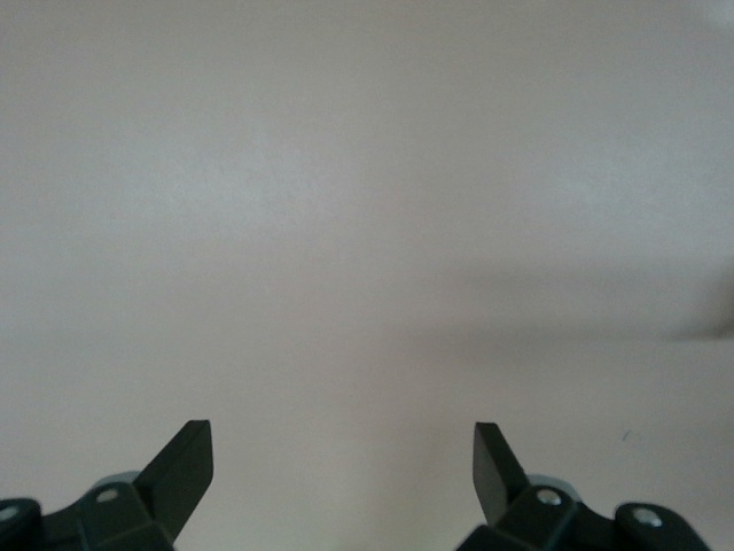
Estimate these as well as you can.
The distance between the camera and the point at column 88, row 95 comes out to 602 millimetres.
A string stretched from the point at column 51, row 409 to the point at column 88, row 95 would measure 460 millimetres.
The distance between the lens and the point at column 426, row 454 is 661 millimetres.
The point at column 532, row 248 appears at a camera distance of 619 millimetres.
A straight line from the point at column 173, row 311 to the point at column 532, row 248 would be 518 millimetres long.
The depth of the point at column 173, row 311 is 639 millimetres.
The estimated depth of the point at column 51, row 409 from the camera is 662 millimetres.
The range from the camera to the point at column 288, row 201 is 616 millimetres.
